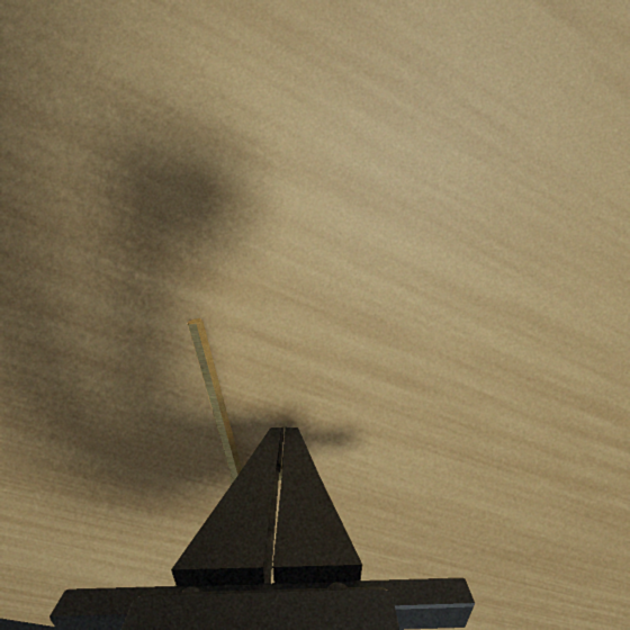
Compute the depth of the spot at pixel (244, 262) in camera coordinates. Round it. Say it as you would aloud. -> Ten centimetres.
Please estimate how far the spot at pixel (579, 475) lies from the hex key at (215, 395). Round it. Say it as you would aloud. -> Nineteen centimetres.
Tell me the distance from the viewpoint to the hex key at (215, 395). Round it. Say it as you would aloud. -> Twelve centimetres.
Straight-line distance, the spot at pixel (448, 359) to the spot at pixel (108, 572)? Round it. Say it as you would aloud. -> Twenty-three centimetres.
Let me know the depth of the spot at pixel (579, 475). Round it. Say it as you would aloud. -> Fifteen centimetres.
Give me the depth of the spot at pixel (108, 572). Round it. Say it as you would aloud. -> Eighteen centimetres.
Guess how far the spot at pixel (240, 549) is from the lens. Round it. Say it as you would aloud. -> Eight centimetres.
